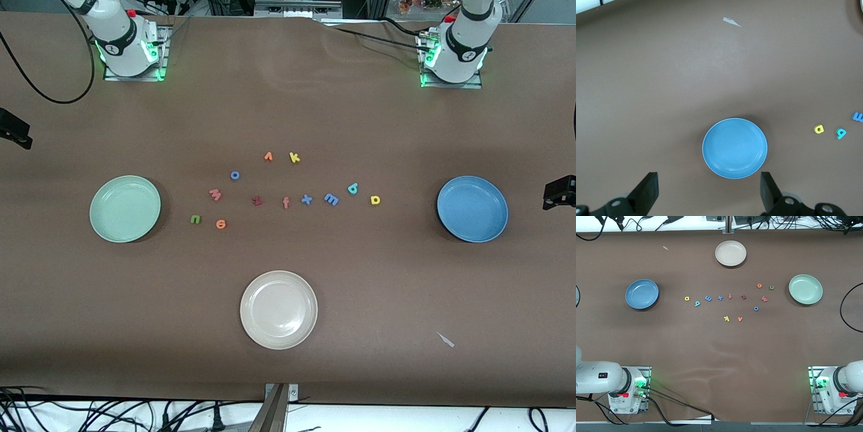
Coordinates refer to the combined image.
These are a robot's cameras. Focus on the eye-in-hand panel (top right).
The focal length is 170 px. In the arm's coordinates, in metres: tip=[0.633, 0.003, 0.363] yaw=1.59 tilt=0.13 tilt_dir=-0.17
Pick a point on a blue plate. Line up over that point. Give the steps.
Blue plate: pixel (735, 149)
Going straight down, the gripper lands at: (720, 104)
Gap right in the picture ≈ 0.044 m
Gap up in the picture ≈ -0.141 m
Picture right, in the arm's axes = (cos(yaw), sin(yaw)) = (cos(1.59), sin(1.59)) = (-0.019, 1.000)
Picture up, in the arm's axes = (-sin(yaw), cos(yaw)) = (-1.000, -0.019)
Move = gap right × picture right + gap up × picture up = 0.044 × (-0.019, 1.000) + (-0.141) × (-1.000, -0.019) = (0.140, 0.047) m
New position = tip + move = (0.633, 0.003) + (0.140, 0.047) = (0.773, 0.050) m
Distance to move = √(0.140² + 0.047²) = 0.148 m
Lined up to begin with (within 0.02 m)? 0.148 ≥ 0.02, so no
